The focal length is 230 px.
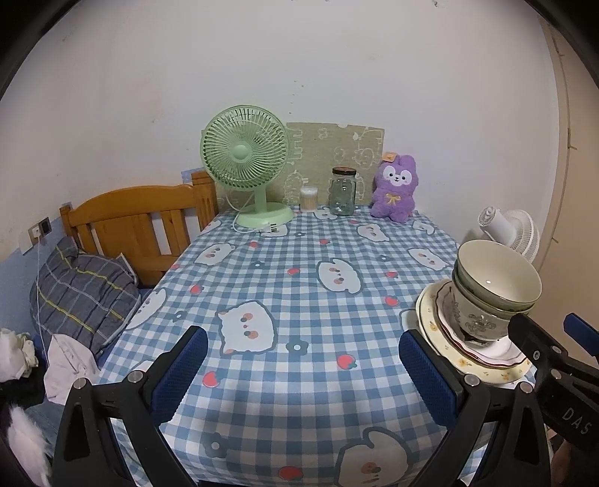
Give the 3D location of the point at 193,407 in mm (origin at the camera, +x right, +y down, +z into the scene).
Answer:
(-119, 159, 196)

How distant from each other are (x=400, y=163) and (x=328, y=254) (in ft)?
1.356

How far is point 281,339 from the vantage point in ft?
0.953

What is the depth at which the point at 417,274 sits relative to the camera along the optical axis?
414 millimetres

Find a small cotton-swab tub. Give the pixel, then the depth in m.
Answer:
(309,199), 0.673 m

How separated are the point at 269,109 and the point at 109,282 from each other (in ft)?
2.801

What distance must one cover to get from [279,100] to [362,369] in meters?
0.715

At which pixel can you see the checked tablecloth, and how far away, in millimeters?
(307, 300), 358 millimeters

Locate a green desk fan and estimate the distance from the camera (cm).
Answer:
(247, 169), 48.7 cm

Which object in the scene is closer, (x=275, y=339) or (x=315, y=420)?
(x=315, y=420)

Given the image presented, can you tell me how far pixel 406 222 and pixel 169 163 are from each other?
815mm

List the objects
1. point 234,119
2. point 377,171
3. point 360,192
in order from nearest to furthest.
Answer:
point 234,119 → point 377,171 → point 360,192

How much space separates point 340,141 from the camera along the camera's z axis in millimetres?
645

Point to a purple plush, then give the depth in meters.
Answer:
(395,187), 0.616 meters

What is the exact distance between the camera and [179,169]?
0.671 meters

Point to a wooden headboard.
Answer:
(139, 221)

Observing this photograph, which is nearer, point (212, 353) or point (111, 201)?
point (212, 353)

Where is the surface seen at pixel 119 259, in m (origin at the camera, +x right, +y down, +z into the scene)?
(-0.810, -0.011, 0.789)

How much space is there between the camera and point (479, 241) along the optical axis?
24.3 cm

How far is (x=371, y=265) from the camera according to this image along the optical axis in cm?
44.3

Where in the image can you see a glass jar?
(343, 191)

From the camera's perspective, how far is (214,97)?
0.553 m

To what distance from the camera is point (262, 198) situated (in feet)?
2.067
